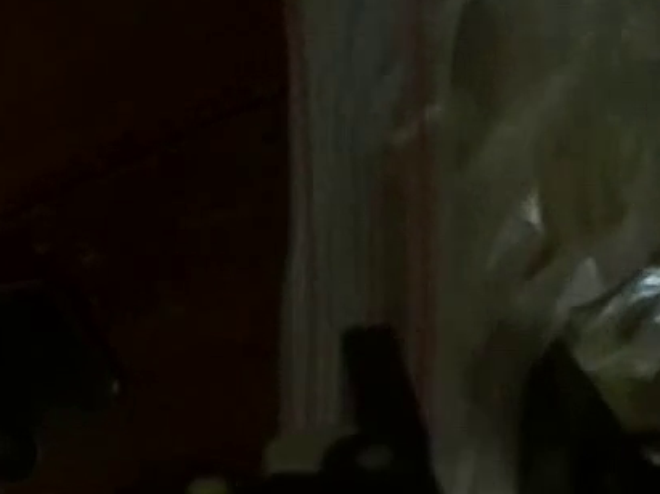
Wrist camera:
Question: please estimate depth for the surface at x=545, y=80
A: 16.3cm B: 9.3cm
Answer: A

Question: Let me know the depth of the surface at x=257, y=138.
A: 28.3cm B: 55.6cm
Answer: A

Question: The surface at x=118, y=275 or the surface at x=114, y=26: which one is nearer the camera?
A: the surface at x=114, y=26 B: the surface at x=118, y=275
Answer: A

